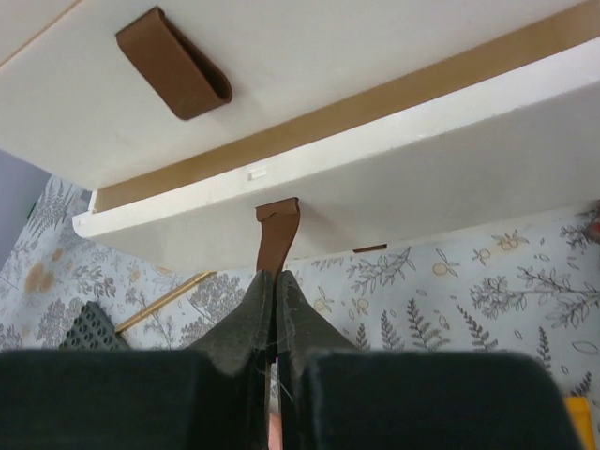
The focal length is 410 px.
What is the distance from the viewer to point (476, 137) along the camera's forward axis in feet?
0.42

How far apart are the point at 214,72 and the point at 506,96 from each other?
91mm

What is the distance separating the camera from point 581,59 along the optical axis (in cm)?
11.3

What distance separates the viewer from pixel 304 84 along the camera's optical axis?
0.14 m

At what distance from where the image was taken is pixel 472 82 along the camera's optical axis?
0.433 feet

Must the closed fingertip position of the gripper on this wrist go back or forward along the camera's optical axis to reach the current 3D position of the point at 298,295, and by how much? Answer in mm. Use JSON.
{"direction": "back", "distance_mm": 34}

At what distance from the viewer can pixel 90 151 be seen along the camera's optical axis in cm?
18.6

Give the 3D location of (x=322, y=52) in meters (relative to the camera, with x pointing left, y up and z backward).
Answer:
(-0.007, 0.055, -0.130)

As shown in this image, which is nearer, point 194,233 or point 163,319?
point 194,233

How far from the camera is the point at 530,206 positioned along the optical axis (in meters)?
0.17

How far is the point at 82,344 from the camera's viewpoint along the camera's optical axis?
41.3 cm

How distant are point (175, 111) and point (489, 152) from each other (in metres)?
0.11

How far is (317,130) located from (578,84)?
0.08 metres

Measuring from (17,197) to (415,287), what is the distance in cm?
68.0

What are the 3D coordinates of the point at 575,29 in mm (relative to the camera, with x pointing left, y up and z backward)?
(-78, 55, -119)

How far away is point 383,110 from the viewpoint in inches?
5.73

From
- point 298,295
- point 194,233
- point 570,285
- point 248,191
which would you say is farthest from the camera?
point 570,285

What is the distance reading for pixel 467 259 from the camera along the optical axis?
10.12 inches

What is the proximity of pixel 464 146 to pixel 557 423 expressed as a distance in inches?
4.54

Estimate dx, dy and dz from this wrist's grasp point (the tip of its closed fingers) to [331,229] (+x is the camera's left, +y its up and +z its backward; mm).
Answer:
(-24, 18, -44)

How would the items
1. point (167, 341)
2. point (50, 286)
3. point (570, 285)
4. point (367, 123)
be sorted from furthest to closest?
1. point (50, 286)
2. point (167, 341)
3. point (570, 285)
4. point (367, 123)

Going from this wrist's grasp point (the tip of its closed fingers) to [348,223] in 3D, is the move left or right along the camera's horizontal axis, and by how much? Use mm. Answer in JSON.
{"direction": "right", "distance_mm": 31}

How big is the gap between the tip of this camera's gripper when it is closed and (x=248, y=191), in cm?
3.7

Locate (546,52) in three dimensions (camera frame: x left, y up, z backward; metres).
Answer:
(-0.072, 0.050, -0.122)

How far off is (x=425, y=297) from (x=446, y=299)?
0.043ft

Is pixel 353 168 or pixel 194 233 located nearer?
pixel 353 168

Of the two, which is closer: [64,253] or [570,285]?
[570,285]
